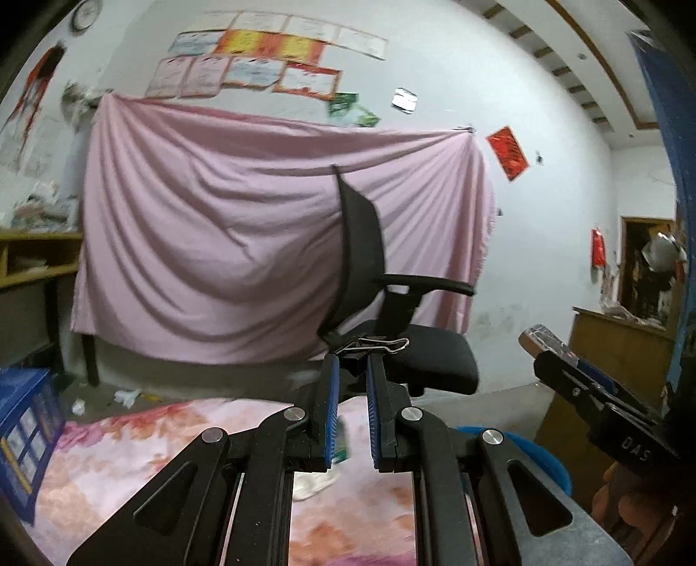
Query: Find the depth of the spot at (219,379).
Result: Roughly 101.5 centimeters from the viewpoint.
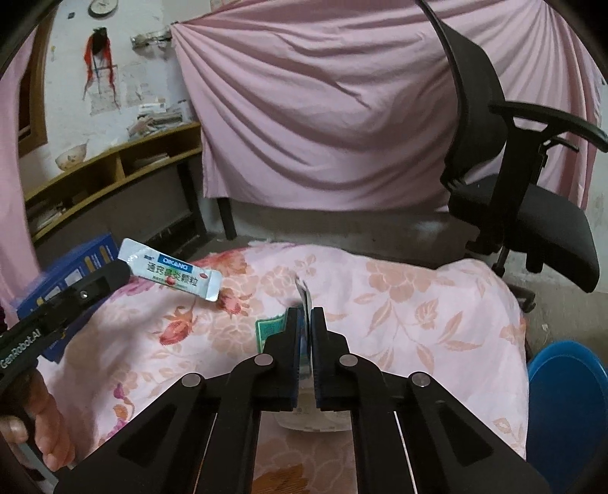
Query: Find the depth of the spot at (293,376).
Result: Roughly 7.3 centimeters from the viewpoint.
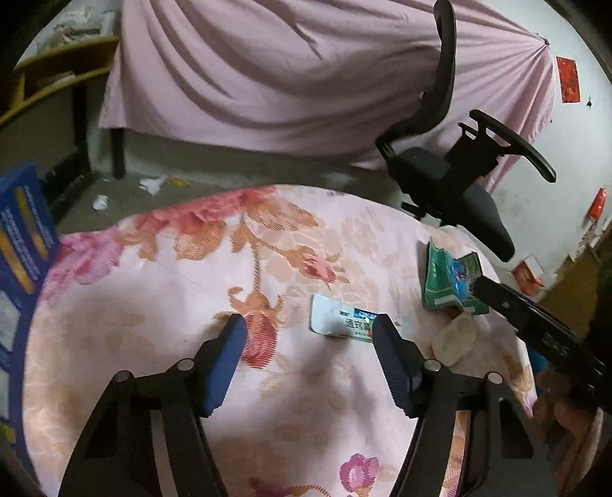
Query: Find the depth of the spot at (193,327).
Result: Roughly 10.1 centimeters from the viewpoint.
